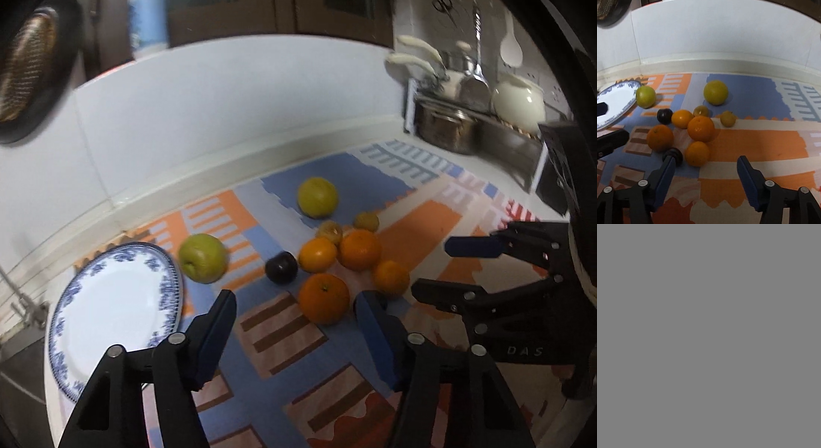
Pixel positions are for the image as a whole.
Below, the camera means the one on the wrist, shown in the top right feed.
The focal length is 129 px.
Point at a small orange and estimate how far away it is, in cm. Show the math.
Location: (697, 153)
Edges: (684, 154), (709, 154)
Apparent size = 709 - 684 = 25 px
True size: about 3.3 cm
Distance = focal length * true size / apparent size = 129 * 3.3 / 25 = 17.0 cm
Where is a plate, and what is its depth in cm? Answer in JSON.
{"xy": [618, 103], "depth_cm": 28.0}
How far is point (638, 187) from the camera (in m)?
0.068
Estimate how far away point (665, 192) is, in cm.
8.1
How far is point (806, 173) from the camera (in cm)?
14.3
